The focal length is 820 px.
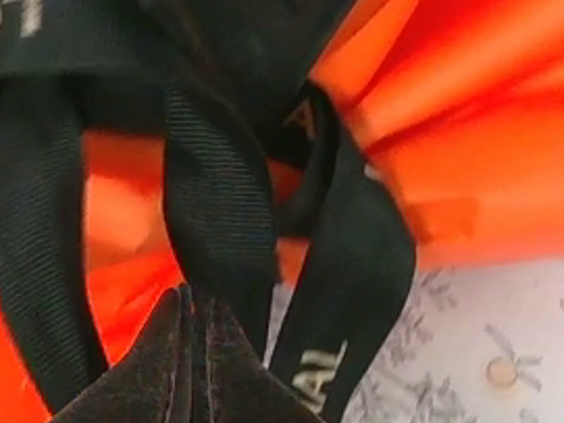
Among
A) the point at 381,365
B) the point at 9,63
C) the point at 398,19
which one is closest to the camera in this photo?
the point at 9,63

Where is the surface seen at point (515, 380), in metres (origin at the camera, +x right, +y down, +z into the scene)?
(0.067, 0.049, 0.244)

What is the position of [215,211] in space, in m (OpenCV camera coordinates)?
(-0.013, 0.000, 0.151)

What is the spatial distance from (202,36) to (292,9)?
1.7cm

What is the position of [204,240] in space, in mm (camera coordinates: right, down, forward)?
(-15, 5, 152)

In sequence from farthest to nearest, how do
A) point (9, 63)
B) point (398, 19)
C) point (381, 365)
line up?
point (381, 365) → point (398, 19) → point (9, 63)

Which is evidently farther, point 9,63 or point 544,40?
point 544,40

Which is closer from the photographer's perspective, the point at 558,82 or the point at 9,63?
the point at 9,63

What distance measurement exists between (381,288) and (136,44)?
0.081 meters

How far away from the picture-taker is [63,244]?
14.2 centimetres

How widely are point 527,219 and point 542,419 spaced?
0.075 meters

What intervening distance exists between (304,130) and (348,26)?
0.025 meters

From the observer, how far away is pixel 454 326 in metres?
0.248

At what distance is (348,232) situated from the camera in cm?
18.1

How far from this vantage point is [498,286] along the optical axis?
0.832ft

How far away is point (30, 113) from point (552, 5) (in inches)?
4.96

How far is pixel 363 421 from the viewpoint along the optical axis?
236 millimetres

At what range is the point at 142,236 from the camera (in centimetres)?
17.4

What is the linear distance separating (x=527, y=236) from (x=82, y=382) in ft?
0.364

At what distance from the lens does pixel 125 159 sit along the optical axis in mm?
169

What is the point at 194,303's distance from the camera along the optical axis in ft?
0.459

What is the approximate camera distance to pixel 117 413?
3.49 inches

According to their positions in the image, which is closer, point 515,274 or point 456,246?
point 456,246
